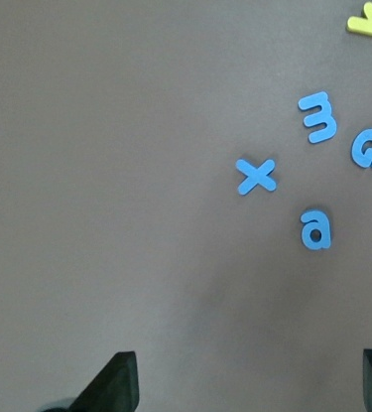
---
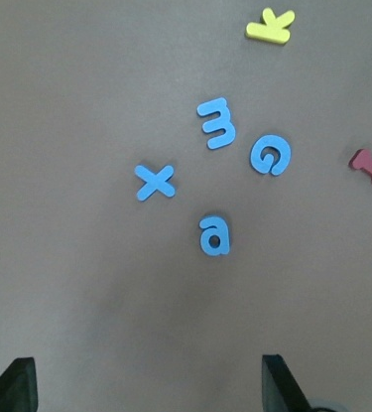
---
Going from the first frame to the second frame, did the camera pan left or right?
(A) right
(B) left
A
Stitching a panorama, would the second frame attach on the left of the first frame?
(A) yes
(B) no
B
